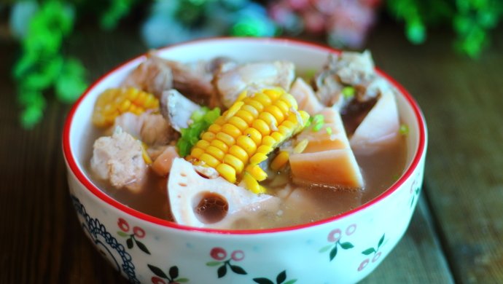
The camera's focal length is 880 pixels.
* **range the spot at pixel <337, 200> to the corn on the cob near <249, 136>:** 5.3 centimeters
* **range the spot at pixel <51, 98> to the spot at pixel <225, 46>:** 15.7 centimeters
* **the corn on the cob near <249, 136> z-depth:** 43.0 centimeters
